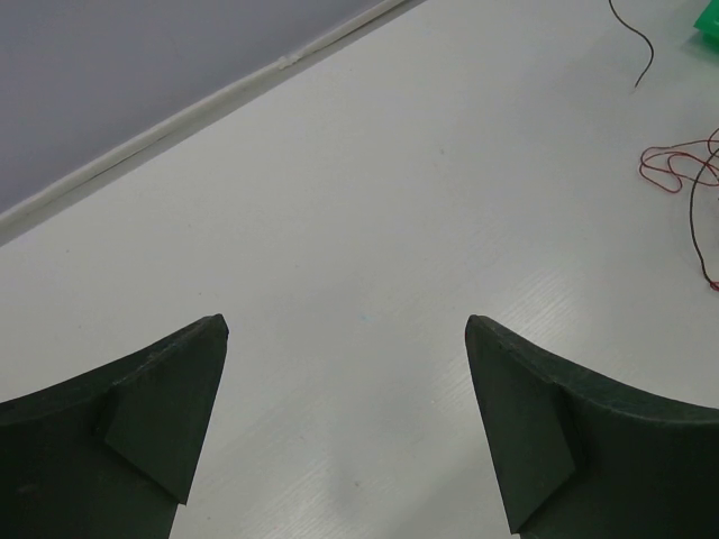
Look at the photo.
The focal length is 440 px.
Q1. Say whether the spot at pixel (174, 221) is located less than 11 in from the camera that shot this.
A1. No.

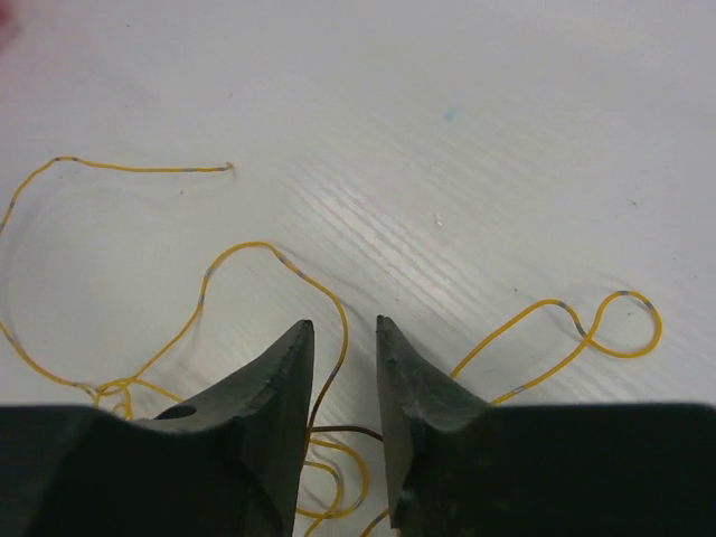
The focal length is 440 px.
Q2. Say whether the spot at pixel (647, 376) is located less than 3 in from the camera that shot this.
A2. No.

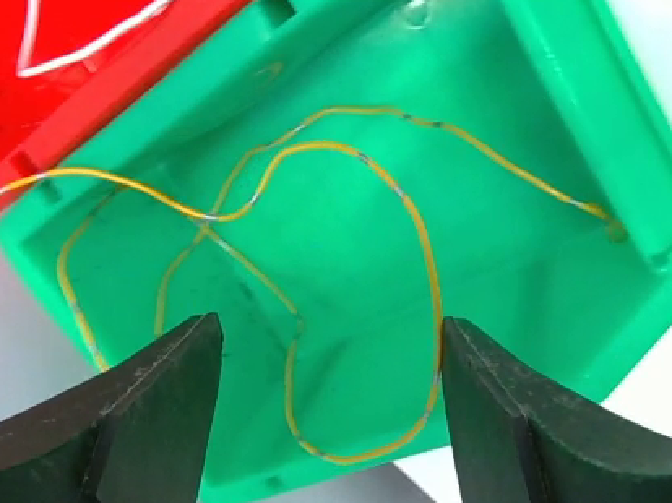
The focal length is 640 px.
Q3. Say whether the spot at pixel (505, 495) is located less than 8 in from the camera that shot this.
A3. Yes.

